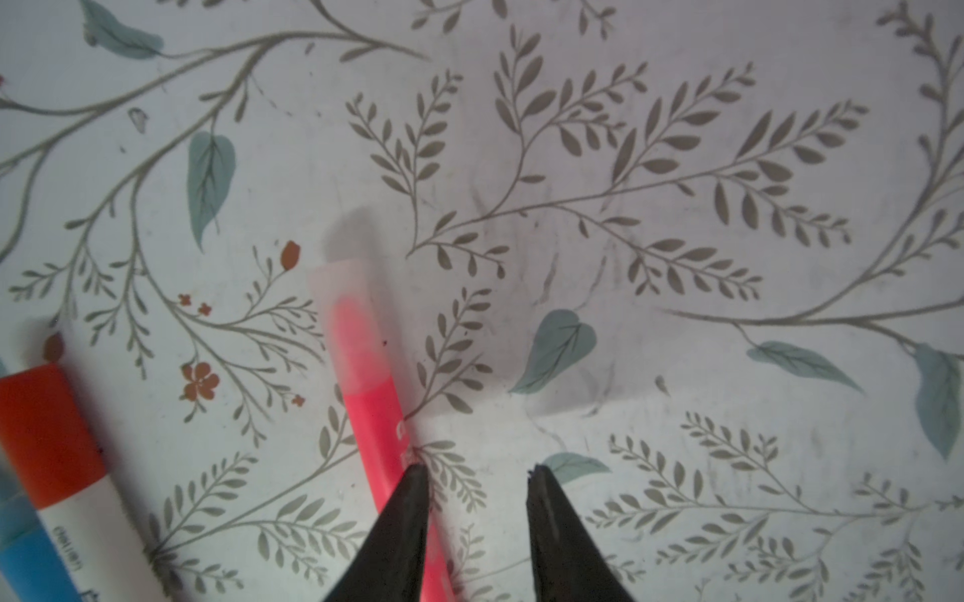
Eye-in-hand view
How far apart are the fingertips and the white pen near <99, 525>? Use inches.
Around 4.5 inches

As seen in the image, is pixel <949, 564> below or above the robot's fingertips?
Below

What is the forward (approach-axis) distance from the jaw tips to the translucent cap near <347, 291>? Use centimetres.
Around 3.4 centimetres

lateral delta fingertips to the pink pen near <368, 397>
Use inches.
1.3 inches left

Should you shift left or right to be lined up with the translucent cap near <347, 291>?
Left

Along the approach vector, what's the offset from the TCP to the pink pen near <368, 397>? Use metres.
Around 0.020 metres

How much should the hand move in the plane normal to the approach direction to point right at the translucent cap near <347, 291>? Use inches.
1.6 inches left / 1.6 inches up

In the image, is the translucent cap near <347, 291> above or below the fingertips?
Above

